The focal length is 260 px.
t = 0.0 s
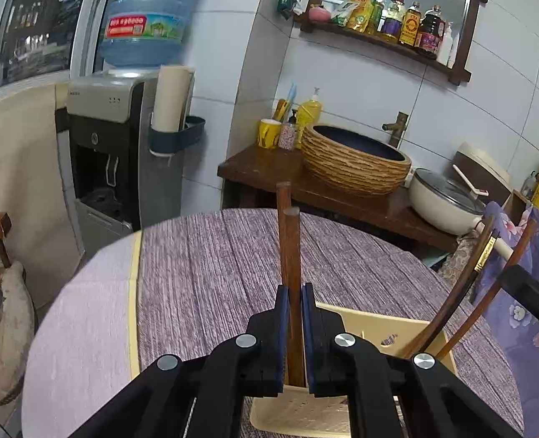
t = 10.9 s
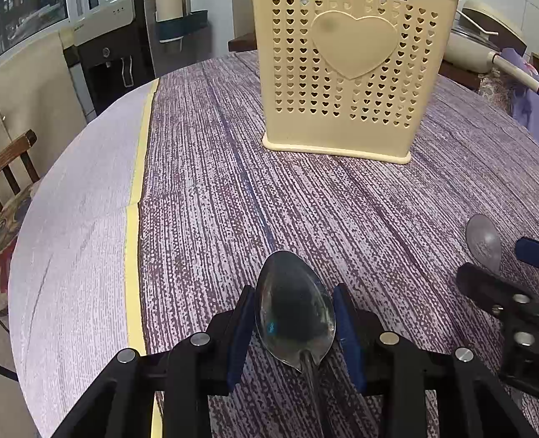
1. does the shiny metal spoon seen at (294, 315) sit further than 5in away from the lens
No.
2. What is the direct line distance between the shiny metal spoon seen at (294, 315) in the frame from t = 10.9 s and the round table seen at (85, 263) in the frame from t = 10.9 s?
It comes to 5.9in.
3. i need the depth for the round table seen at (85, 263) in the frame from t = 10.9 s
Close to 5.8in.
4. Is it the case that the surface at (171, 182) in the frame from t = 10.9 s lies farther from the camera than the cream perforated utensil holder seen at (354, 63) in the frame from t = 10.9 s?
Yes.
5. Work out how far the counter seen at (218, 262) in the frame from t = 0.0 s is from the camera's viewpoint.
Depth: 16.0in.
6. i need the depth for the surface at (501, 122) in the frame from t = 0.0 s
Approximately 29.2in.
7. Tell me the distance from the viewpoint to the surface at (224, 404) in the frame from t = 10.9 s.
The depth is 3.7in.
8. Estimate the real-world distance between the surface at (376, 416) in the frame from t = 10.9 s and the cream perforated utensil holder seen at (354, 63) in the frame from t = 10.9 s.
roughly 8.1in
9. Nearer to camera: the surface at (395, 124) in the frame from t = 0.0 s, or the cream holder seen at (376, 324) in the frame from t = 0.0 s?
the cream holder seen at (376, 324) in the frame from t = 0.0 s
